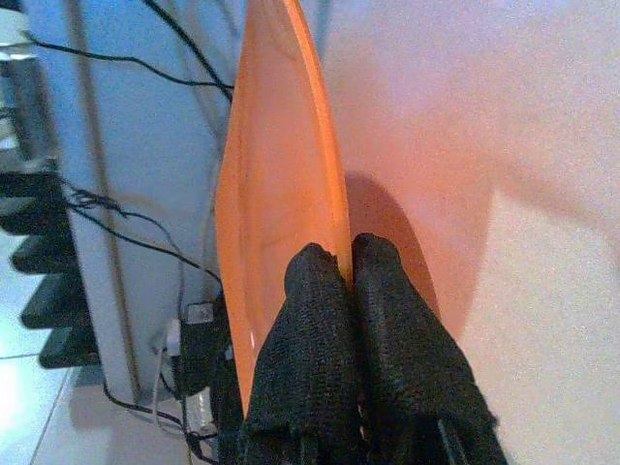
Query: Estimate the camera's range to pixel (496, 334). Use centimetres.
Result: 11.3
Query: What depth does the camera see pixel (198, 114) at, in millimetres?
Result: 459
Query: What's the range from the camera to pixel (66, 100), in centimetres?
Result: 41.6
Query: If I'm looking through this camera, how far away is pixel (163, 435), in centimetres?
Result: 61.2
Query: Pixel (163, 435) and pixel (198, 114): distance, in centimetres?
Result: 48.5
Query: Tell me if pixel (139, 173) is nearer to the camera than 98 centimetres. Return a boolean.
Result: true
